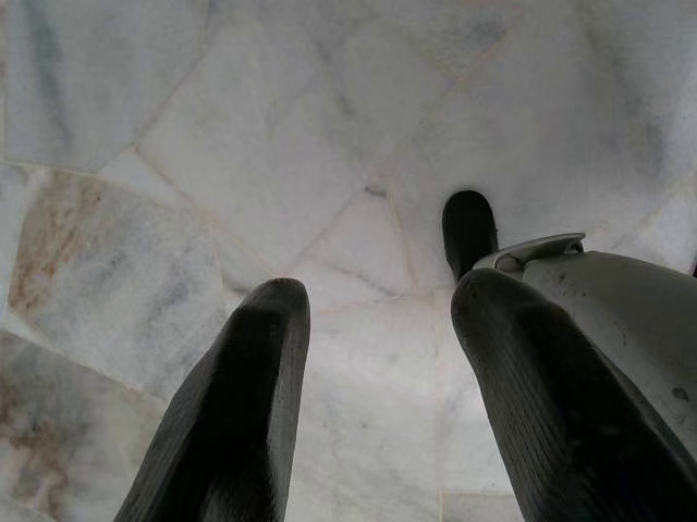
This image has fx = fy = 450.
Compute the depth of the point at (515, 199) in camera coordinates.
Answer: I'd estimate 633mm.
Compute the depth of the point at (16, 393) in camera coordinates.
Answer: I'd estimate 841mm.
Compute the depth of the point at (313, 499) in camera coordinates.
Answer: I'd estimate 756mm.
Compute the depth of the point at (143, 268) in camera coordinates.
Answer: I'd estimate 749mm.
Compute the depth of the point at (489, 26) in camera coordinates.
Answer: I'd estimate 611mm.
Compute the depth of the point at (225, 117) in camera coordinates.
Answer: I'd estimate 686mm.
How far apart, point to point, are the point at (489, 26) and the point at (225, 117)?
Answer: approx 407mm
